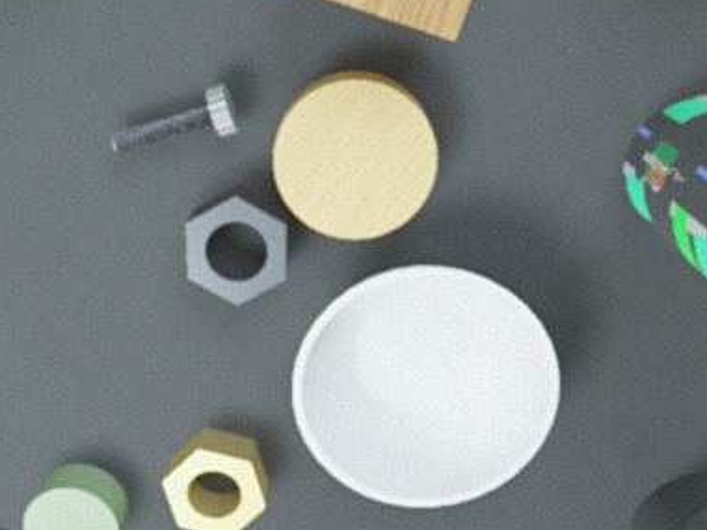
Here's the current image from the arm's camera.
Judge whether point <559, 164> lies more than 0.5 metres away from the camera. Yes or no? No
Could you tell me how far apart the nut at pixel <226, 272> and the cylinder at pixel <354, 155> really are? Give it in metres. 0.071 metres
What depth does the camera see point <214, 250> at? Give it in metres. 0.401 metres
If I'm looking through this camera, how far away is the cylinder at pixel <354, 155>? Give it in metres. 0.368 metres
What depth would a depth sensor at the camera report for the bolt at pixel <185, 121>? Give it in metres. 0.372 metres
I need to know which of point <294, 490> and point <56, 88> is farther from the camera. Point <294, 490>
In this picture, how far from the camera is the nut at pixel <226, 272>? Give it in metres. 0.392 metres
how far away is point <620, 367> from the camera in this shot
Give it in metres. 0.421 metres
